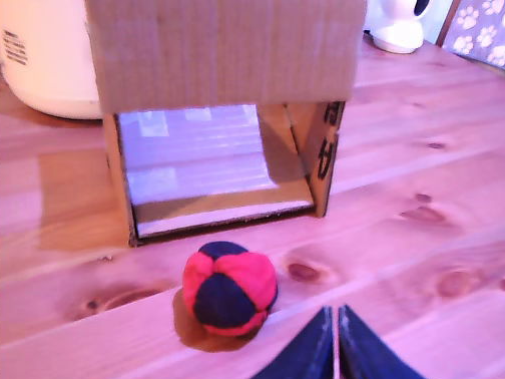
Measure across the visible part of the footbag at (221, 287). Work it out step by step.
Actual span ~ 5.2 cm
Opposite edges: (183, 275), (272, 304)
Span in pixels = sqrt((272 - 183)**2 + (304 - 275)**2) = 94 px
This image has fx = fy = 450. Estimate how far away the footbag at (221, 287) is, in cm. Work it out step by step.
Depth = focal length * actual span / span in pixels = 450 * 5.2 / 94 = 24.9 cm
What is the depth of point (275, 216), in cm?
34.9
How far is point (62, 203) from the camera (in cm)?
33.3
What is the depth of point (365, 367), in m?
0.091
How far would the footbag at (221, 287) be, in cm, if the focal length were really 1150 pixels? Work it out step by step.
Depth = focal length * actual span / span in pixels = 1150 * 5.2 / 94 = 63.6 cm
